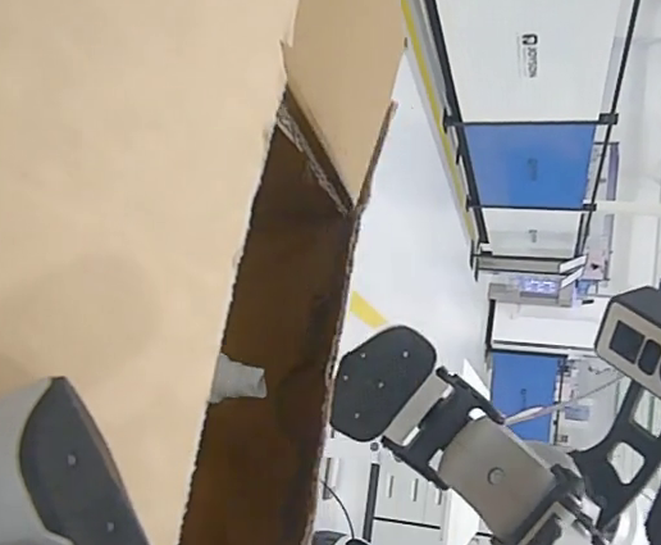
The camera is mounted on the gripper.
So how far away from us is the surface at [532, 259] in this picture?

594 centimeters.

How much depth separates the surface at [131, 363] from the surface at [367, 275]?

286 centimeters.

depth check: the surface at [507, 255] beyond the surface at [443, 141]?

Yes.

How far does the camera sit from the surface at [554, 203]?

500 centimeters.

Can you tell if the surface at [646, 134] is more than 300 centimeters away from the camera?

Yes.

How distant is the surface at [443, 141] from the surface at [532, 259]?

220 centimeters.

